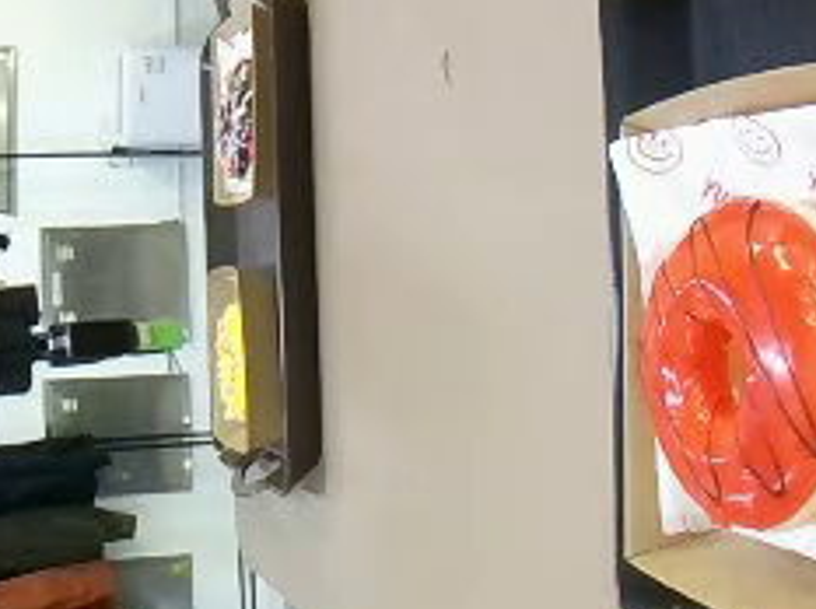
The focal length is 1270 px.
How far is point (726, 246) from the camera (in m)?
0.337
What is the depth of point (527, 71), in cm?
53.6
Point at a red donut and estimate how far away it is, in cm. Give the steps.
Location: (765, 351)
Endpoints: (768, 201), (768, 526)
Apparent size = 526 - 201 = 325 px
True size ≈ 8.7 cm
Depth = focal length · true size / apparent size = 1270 · 8.7 / 325 = 34.0 cm
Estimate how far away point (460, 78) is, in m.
0.609
